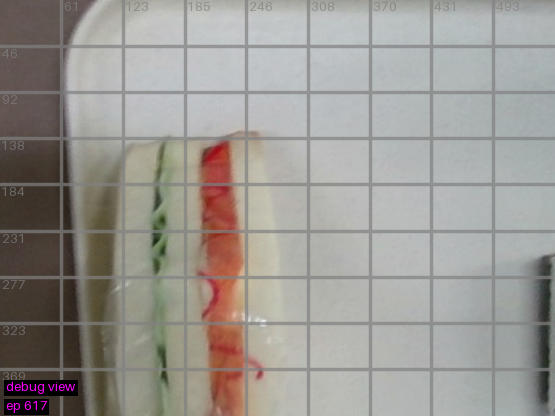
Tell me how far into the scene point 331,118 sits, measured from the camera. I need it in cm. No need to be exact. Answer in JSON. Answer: {"result_cm": 23}
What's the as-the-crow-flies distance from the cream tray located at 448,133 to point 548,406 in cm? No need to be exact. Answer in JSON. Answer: {"result_cm": 13}
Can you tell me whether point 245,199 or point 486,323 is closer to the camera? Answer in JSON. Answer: {"result": "point 245,199"}
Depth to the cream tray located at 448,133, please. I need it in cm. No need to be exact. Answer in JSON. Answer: {"result_cm": 24}
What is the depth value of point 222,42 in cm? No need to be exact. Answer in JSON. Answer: {"result_cm": 21}
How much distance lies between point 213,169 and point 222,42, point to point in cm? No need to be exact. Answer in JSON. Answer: {"result_cm": 5}
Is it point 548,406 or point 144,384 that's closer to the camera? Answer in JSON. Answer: {"result": "point 144,384"}
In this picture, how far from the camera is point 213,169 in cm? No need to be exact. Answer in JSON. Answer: {"result_cm": 18}
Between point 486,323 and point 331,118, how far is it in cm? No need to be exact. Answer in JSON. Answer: {"result_cm": 11}
